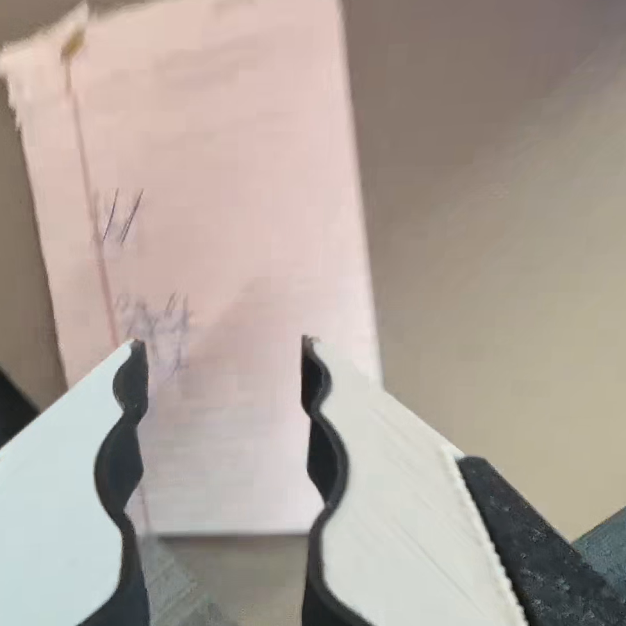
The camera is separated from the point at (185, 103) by 8.6 inches.
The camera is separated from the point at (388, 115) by 8.4 inches.
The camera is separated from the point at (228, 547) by 8.7 inches.
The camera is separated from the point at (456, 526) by 3.2 inches.
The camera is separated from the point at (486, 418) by 8.3 inches.
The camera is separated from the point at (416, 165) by 8.4 inches.
